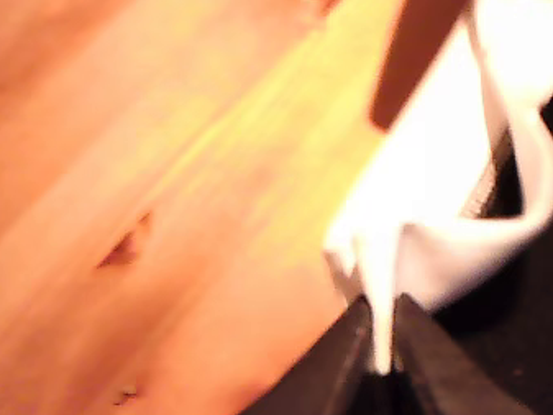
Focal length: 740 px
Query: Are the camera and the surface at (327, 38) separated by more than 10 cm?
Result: yes
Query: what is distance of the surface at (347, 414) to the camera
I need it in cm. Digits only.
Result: 9.6
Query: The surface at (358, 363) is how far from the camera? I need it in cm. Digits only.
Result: 10.6
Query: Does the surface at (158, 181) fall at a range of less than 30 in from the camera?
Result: yes
